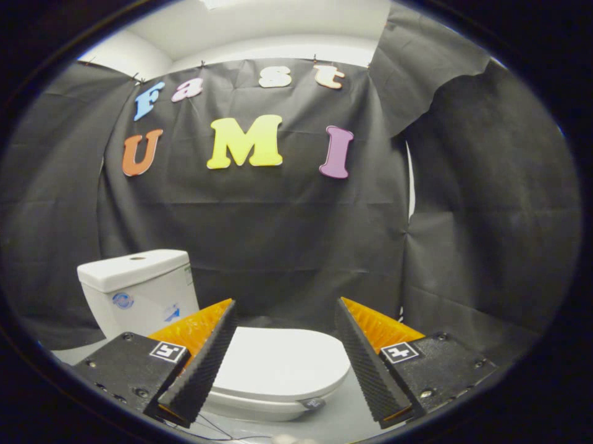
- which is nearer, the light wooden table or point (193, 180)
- can't see any light wooden table
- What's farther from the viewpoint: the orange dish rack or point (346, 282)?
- orange dish rack not visible
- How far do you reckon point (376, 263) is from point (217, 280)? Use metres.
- 0.870 m
